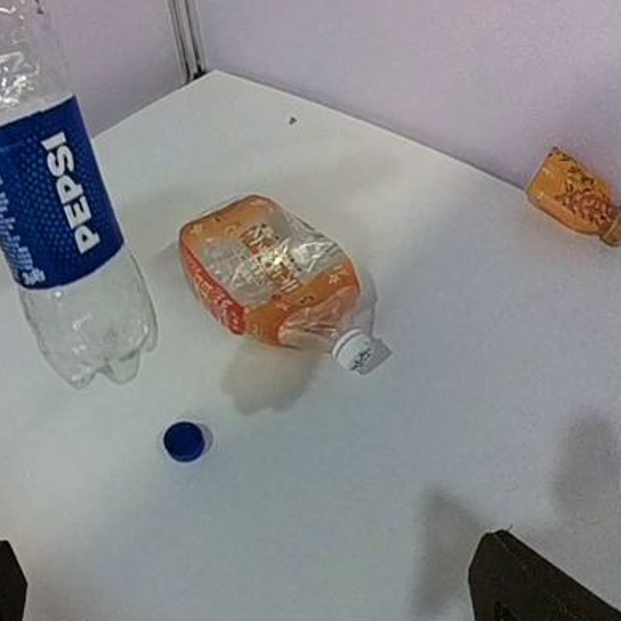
If objects are stored in an array ordered by image column, with index 0 at the left, which gets the last index: the dark blue cap located at (185, 438) or the white cap located at (353, 353)?
the white cap

Between the claim that the white cap located at (353, 353) is further left than the small orange bottle located at (565, 190) and the claim that the small orange bottle located at (565, 190) is further left than the white cap located at (353, 353), which is mistaken, the second claim or the first claim?
the second claim

Going from the bottom of the image toward the top, which do you get to later: the dark blue cap located at (185, 438) or the small orange bottle located at (565, 190)?
the small orange bottle

If I'm facing the camera, should I look to my right or left of the dark blue cap located at (185, 438) to find the small orange bottle located at (565, 190)?
left

